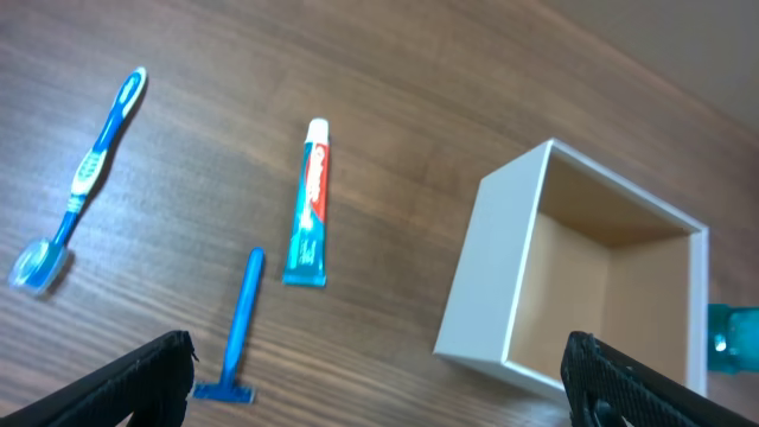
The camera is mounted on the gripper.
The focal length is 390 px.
Question: Which is the shorter reach from the fingertips, the toothpaste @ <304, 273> or the blue toothbrush @ <40, 261>?
[A] the blue toothbrush
[B] the toothpaste
Answer: [B] the toothpaste

